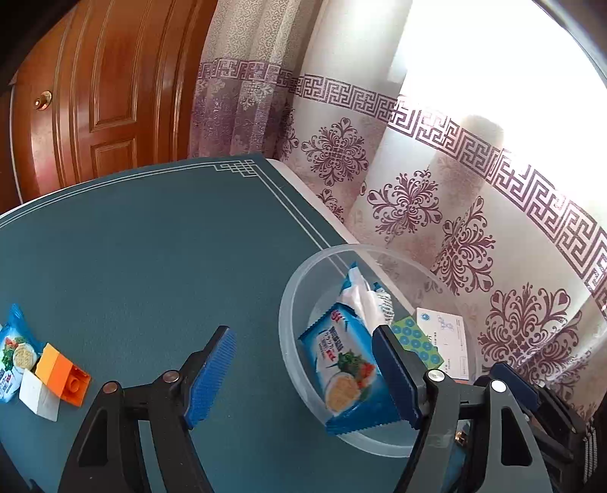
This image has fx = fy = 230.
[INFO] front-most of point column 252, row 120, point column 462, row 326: point column 462, row 326
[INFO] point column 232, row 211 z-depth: 299 millimeters
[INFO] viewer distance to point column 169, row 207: 272 millimeters
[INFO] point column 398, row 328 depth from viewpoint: 199 millimeters
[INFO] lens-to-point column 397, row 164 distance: 250 millimeters
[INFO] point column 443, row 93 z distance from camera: 184 millimeters
